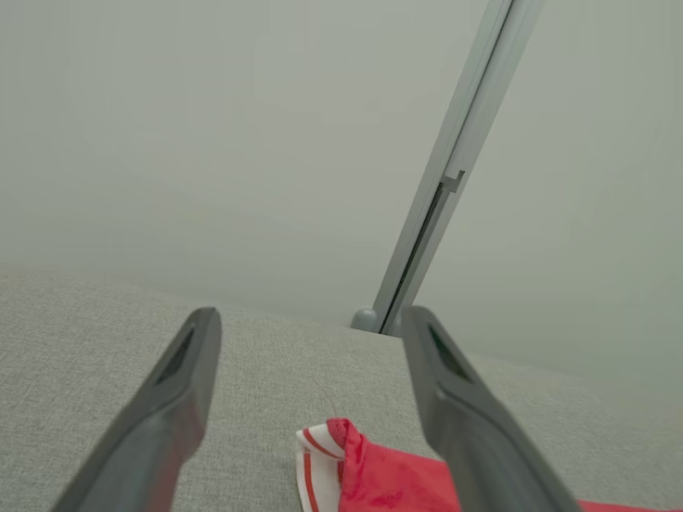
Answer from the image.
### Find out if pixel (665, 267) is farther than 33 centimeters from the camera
Yep

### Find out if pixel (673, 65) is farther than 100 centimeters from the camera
Nope

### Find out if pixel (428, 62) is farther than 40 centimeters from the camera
Yep

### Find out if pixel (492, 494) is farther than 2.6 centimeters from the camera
Yep

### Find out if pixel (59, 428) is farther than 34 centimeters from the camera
Nope

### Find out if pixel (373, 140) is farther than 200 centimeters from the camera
Nope

